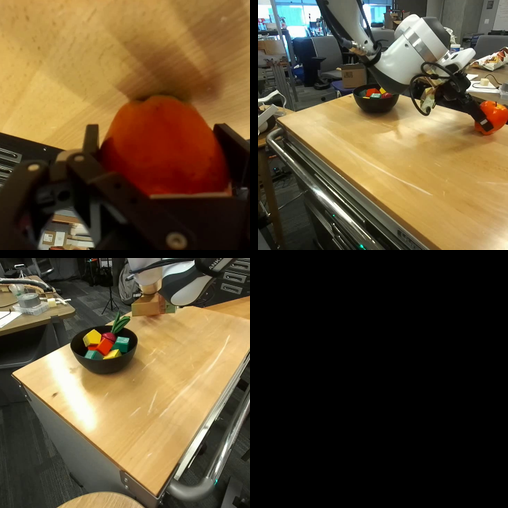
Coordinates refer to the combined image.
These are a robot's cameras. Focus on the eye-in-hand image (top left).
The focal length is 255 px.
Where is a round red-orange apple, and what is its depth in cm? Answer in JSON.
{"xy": [161, 153], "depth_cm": 11.6}
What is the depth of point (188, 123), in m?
0.128
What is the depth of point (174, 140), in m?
0.120
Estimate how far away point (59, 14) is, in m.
0.104
